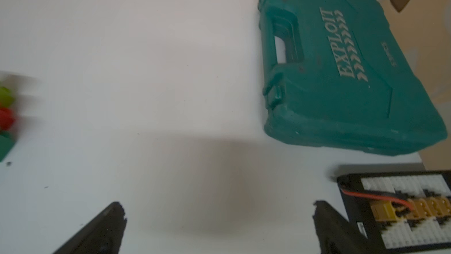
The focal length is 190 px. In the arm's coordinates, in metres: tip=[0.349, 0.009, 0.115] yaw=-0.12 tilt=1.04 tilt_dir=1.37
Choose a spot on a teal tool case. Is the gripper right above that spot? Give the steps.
Teal tool case: pixel (353, 70)
Where the gripper would land: (199, 227)
Offset right in the image ~ 0.171 m
Offset up in the image ~ 0.150 m
Image right, in the arm's axes = (cos(yaw), sin(yaw)) = (cos(-0.12), sin(-0.12)) = (0.993, -0.120)
Image up, in the arm's axes = (-sin(yaw), cos(yaw)) = (0.120, 0.993)
Move = offset right * image right + offset up * image up = 0.171 * (0.993, -0.120) + 0.150 * (0.120, 0.993) = (0.188, 0.128) m
Goal = tip + move = (0.349, 0.009) + (0.188, 0.128) = (0.537, 0.137) m
Distance to move = sqrt(0.188**2 + 0.128**2) = 0.227 m
Lined up (within 0.02 m)? 0.227 >= 0.02, so no
